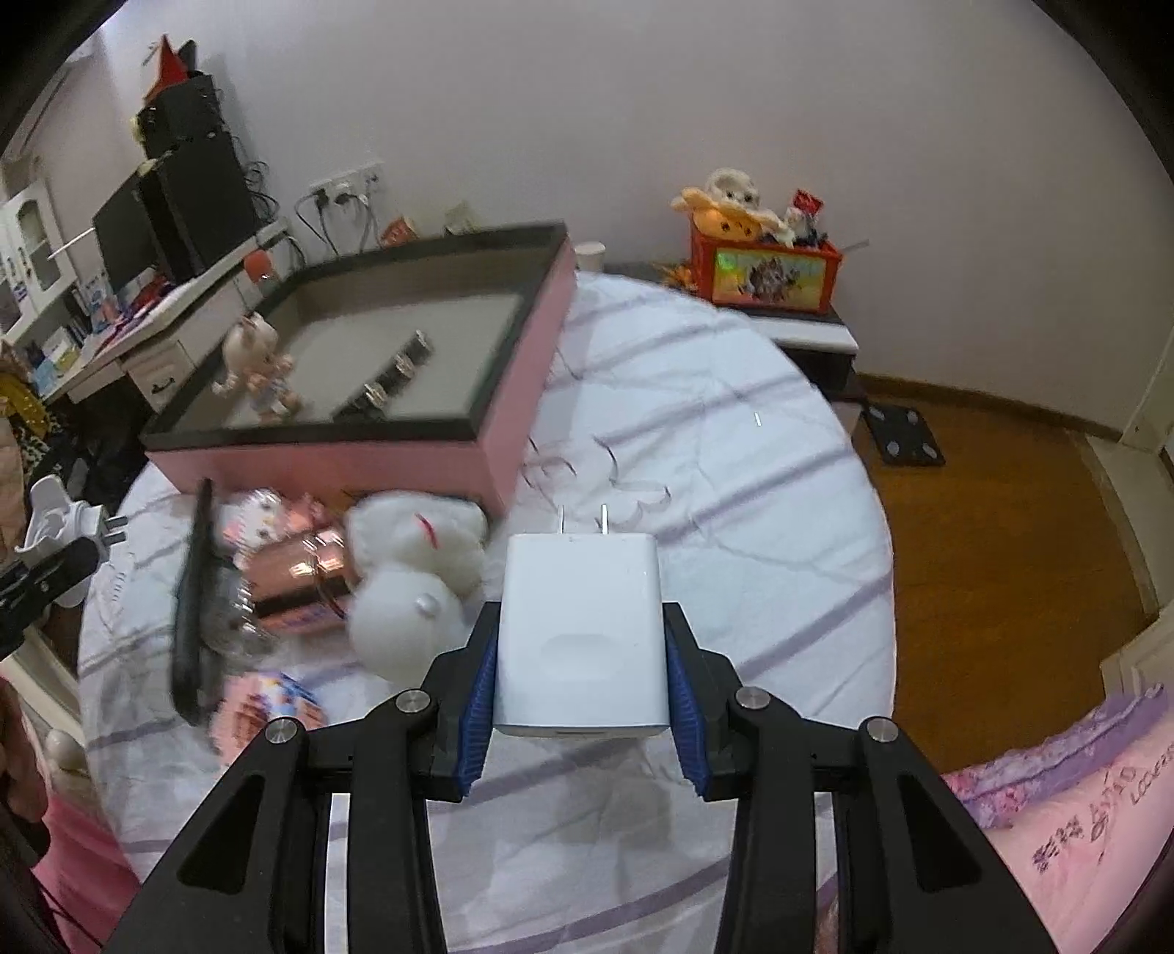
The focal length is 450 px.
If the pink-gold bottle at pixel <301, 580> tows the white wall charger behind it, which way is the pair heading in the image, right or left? left
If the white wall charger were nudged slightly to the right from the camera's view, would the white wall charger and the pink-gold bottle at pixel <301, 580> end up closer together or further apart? further apart
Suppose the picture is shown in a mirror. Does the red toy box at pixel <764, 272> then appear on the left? yes
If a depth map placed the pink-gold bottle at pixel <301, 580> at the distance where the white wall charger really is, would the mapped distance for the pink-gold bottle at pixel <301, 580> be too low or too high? too low
